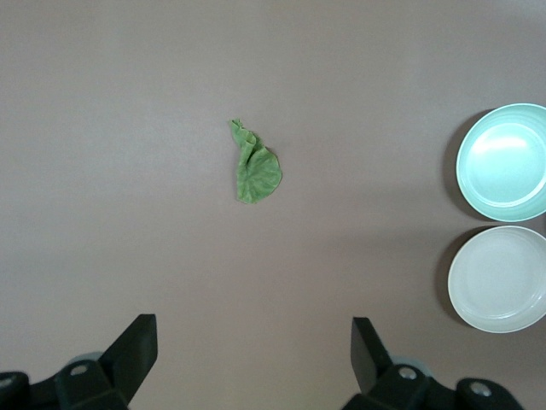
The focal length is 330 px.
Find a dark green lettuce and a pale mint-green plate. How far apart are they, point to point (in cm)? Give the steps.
Dark green lettuce: at (253, 167), depth ~ 57.9 cm
Pale mint-green plate: at (503, 159), depth ~ 57.4 cm
Offset in the image plane ~ 43.8 cm
Depth offset = 57.9 - 57.4 = 0.5 cm
Straight-line distance = sqrt(offset in the image plane**2 + depth offset**2) = sqrt(43.8**2 + 0.5**2) = 43.8 cm
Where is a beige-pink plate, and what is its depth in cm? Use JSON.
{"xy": [500, 278], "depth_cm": 60.1}
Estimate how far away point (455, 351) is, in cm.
62.6
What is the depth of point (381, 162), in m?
0.585
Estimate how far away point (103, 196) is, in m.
0.602
